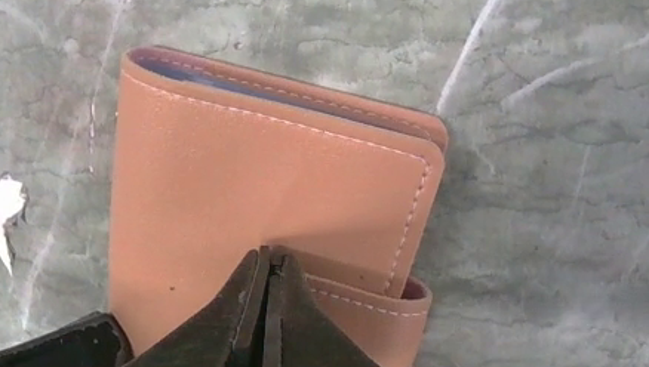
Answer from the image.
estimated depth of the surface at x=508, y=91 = 5.4 inches.
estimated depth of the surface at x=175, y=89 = 5.3 inches.
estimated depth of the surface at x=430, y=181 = 5.3 inches.
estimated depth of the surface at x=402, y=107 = 5.6 inches.
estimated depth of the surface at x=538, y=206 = 5.8 inches.
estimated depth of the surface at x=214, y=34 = 5.8 inches.
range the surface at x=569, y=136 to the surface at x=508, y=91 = 0.6 inches.
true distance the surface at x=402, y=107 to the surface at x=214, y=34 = 1.8 inches.
